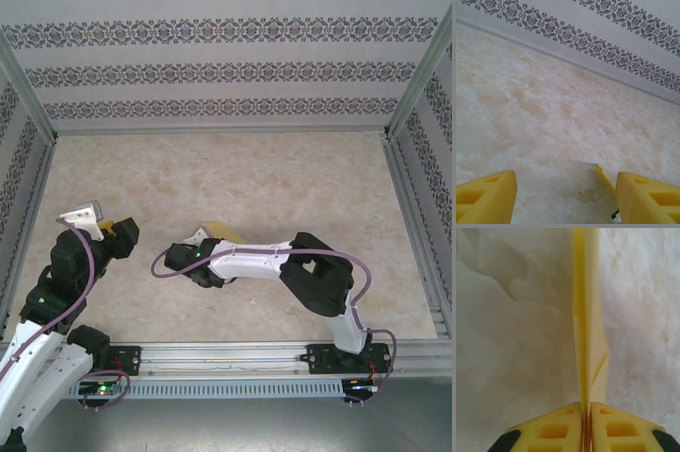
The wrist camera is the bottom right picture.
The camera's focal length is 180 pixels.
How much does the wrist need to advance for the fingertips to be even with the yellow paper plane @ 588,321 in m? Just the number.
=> 0.077
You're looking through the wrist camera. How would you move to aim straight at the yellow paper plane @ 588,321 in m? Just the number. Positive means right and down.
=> [0.002, -0.021]
